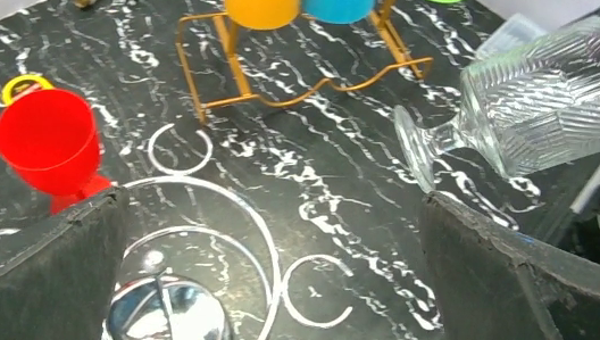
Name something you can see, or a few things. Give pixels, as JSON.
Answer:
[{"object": "wine glass", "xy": [534, 101]}]

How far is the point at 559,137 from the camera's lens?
0.839 ft

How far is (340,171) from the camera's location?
646mm

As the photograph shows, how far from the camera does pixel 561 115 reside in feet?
0.820

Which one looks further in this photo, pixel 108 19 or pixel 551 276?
pixel 108 19

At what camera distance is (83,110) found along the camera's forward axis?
439 mm

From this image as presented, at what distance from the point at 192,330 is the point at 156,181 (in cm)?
18.1

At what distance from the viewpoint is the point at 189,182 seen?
1.966 ft

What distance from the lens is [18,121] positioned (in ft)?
1.414

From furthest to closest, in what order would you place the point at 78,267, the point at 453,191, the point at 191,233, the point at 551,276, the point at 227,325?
the point at 453,191, the point at 191,233, the point at 227,325, the point at 78,267, the point at 551,276

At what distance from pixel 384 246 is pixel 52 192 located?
37.5 centimetres

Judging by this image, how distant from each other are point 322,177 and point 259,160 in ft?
0.272

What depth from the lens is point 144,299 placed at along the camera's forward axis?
523 millimetres

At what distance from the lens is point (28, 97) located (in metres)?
0.428

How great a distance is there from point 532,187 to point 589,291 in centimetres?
67.4

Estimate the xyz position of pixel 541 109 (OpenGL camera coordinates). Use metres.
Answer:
(0.122, 0.031, -0.250)

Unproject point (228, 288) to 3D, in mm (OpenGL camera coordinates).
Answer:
(-79, -130, -548)

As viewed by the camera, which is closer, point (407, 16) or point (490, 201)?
point (490, 201)
